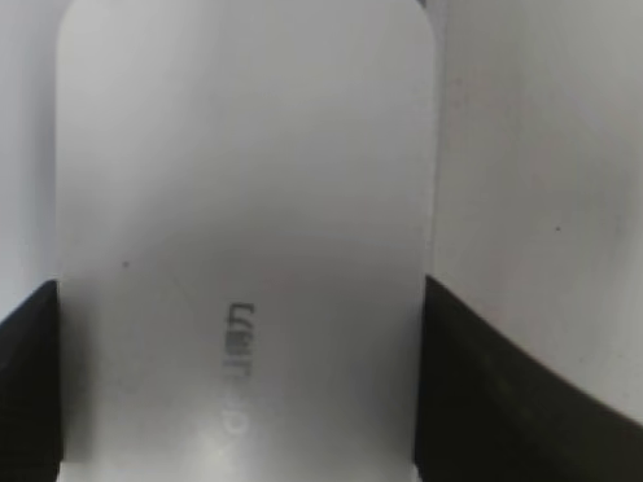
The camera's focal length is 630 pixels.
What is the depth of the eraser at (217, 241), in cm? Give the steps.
Actual size: about 6.0 cm
Opposite edges: (59, 238), (424, 245)
Size in the image = sqrt((424 - 59)^2 + (245 - 238)^2) = 365 px
Depth = focal length * actual size / size in the image = 630 * 6.0 / 365 = 10.4 cm
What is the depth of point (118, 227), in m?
0.106
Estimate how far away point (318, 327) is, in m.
0.106
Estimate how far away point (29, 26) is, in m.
0.144
